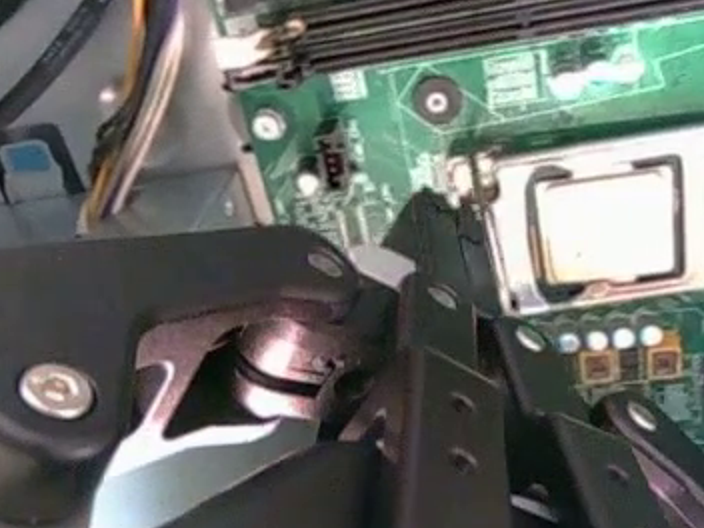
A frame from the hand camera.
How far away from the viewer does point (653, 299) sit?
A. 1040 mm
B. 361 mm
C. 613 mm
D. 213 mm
D
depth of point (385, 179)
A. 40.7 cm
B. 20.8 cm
B
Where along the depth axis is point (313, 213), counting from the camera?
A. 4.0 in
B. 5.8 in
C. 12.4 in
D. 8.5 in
D
